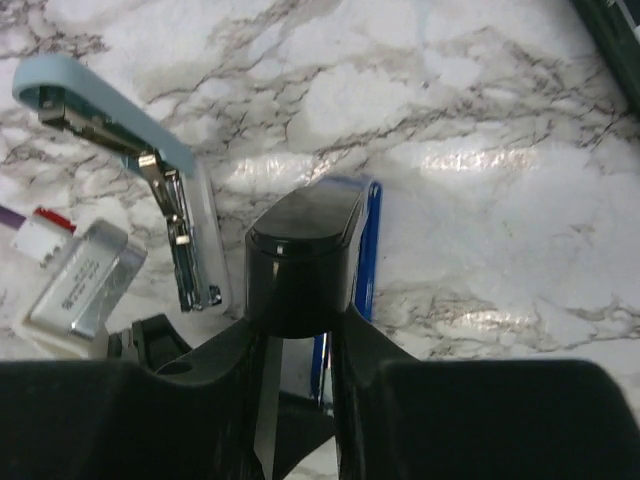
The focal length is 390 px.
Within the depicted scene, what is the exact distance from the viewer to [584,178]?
224 mm

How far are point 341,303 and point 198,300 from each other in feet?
0.528

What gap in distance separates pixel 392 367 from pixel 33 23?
1.175ft

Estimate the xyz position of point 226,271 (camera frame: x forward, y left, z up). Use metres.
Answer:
(0.270, 0.066, -0.020)

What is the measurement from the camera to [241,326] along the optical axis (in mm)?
102

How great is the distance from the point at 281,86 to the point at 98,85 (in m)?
0.111

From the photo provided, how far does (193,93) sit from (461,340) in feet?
0.779

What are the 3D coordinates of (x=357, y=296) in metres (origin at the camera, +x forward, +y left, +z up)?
(0.254, -0.022, -0.035)

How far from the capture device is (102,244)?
14.9 centimetres

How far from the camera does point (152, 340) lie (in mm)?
190

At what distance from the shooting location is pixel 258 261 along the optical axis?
0.098 m

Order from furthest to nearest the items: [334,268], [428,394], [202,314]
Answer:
[202,314] > [334,268] > [428,394]

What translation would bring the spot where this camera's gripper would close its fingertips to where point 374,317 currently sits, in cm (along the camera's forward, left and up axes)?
(10.7, -4.0, -3.0)

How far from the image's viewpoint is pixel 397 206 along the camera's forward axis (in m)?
0.245

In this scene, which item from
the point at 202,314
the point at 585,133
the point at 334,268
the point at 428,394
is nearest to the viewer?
the point at 428,394

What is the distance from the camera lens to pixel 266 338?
98 mm

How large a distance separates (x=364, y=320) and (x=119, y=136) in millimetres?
159

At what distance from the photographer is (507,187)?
23.2cm

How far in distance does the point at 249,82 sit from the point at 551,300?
0.232 meters

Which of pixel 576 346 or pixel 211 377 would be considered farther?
pixel 576 346

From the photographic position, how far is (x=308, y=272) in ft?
0.319

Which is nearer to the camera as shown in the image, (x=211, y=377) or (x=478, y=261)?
(x=211, y=377)

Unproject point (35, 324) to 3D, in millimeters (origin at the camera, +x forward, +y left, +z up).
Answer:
(138, 102, -29)

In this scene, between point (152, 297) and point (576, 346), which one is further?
point (152, 297)

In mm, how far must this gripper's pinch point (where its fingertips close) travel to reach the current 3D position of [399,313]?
121

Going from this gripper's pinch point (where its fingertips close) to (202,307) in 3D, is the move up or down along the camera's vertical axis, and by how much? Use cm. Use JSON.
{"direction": "down", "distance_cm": 2.1}

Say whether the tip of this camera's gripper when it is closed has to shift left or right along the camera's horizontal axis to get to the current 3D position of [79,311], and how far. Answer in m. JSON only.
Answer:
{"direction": "left", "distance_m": 0.084}
